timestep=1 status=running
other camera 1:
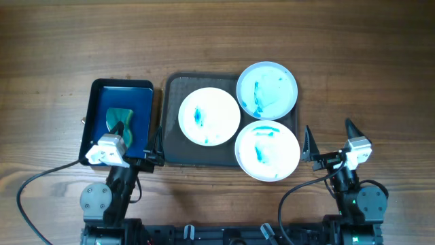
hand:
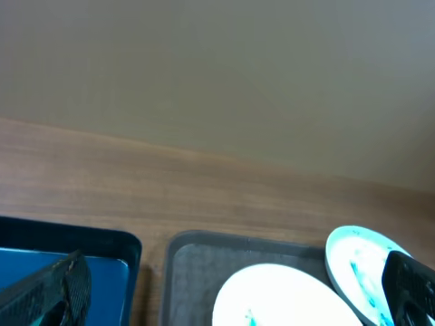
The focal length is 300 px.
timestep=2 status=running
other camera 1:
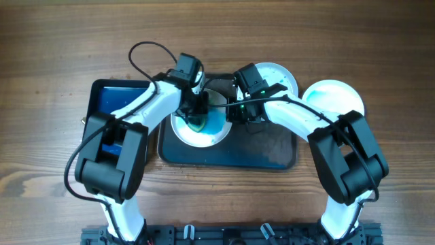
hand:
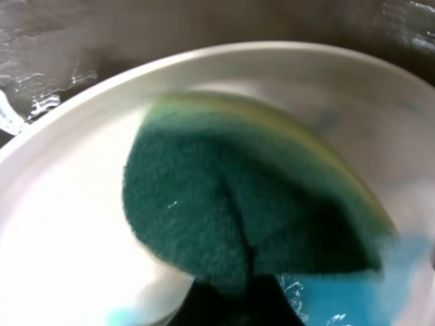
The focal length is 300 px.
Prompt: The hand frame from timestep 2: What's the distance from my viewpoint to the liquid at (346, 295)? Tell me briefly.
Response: I'd estimate 0.111 meters.

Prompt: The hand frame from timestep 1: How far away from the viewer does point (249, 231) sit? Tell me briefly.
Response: About 0.467 meters.

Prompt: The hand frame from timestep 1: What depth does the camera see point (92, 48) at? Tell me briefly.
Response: 0.517 meters from the camera.

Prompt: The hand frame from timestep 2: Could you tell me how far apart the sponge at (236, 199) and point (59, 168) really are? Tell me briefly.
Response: Looks like 0.052 meters.

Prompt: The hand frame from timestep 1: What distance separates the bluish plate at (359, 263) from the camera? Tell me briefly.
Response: Roughly 0.437 meters.

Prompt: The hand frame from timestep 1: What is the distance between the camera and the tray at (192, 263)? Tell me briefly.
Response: Approximately 0.378 meters.

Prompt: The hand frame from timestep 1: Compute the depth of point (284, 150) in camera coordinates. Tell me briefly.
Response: The camera is 0.683 meters from point (284, 150).

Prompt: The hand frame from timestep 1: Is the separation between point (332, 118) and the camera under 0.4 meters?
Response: No.

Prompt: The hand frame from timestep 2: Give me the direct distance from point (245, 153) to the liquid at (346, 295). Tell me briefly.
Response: Straight line: 0.073 meters.

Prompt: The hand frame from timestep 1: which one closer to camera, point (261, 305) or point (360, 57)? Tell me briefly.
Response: It's point (261, 305).

